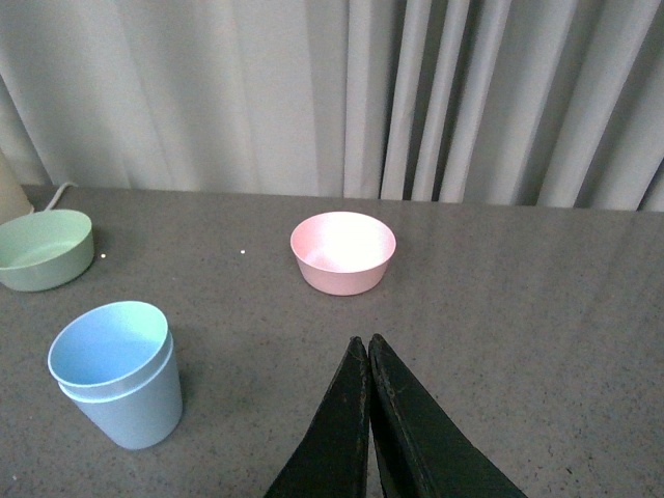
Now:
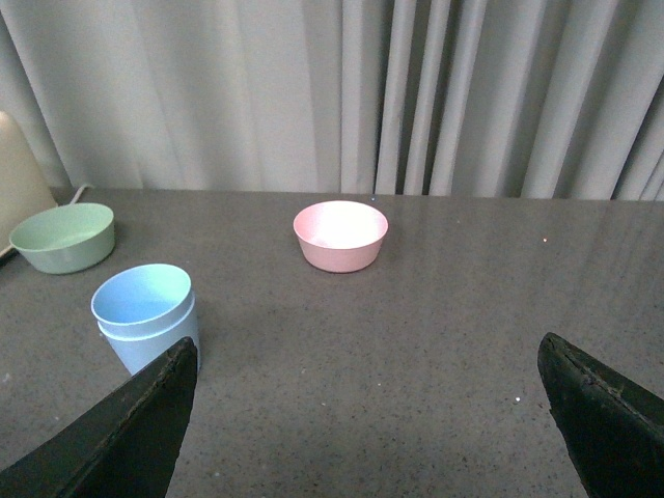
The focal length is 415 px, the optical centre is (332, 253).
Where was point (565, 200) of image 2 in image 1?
[589, 210]
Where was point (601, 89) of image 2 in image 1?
[635, 90]
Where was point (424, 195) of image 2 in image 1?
[434, 201]
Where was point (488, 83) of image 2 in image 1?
[509, 82]
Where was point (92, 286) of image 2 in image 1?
[65, 309]
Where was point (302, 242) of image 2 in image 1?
[299, 261]
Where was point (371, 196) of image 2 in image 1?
[377, 202]
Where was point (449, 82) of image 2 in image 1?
[467, 80]
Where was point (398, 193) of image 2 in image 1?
[406, 198]
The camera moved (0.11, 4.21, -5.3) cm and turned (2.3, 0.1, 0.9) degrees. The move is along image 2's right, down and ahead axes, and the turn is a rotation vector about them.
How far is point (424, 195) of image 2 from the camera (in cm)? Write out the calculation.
Same point in image 1: (434, 201)
Lens distortion: small
Without the rotation = (434, 201) rotated by (-2.3, -0.1, -0.9) degrees = (432, 216)
Disparity in y = 216 - 195 = 21 px
Pixels from centre = 216 - 253 = -37 px
Depth = (focal length × move down - pixels from centre × move ahead) / disparity = (415 × 4.21 - (-37) × (-5.3)) / 21 = (1747.15 - 196.1) / 21 = 1551.05 / 21 = 73.9 cm
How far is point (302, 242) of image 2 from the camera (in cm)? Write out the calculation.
Same point in image 1: (299, 261)
Lens distortion: small
Without the rotation = (299, 261) rotated by (-2.3, -0.1, -0.9) degrees = (298, 278)
Disparity in y = 278 - 242 = 36 px
Pixels from centre = 278 - 253 = 25 px
Depth = (focal length × move down - pixels from centre × move ahead) / disparity = (415 × 4.21 - 25 × (-5.3)) / 36 = (1747.15 - (-132.5)) / 36 = 1879.65 / 36 = 52.2 cm
